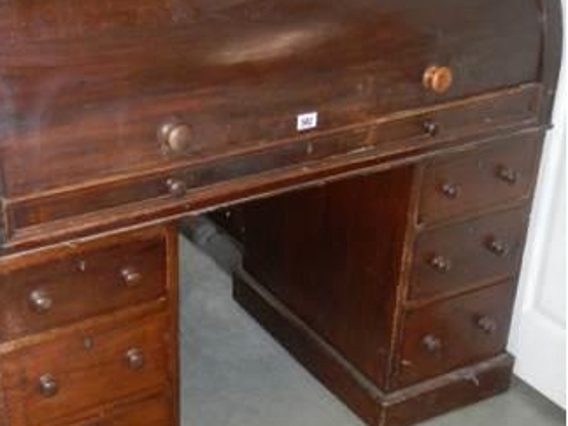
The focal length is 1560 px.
**So how long's the wide desk drawer at (281, 163) (m)? Format: JSON**
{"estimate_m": 1.12}

**What's the camera's distance to the left pedestal (m)? Format: JSON**
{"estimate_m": 3.20}

